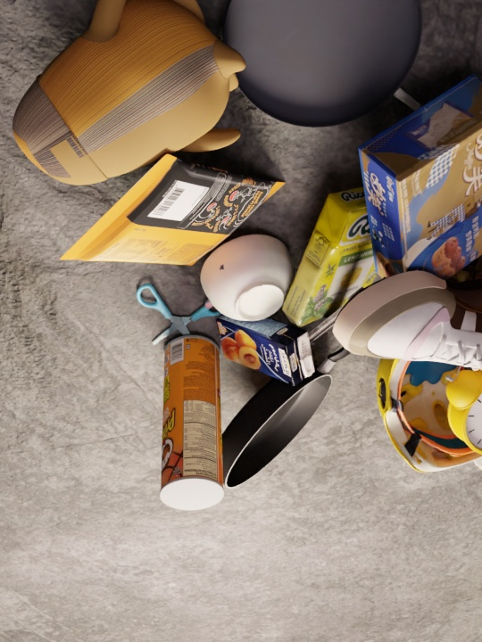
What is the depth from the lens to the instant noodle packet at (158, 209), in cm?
87.2
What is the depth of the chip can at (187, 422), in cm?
102.8
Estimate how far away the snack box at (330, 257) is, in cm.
96.0
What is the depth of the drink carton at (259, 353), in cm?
102.0
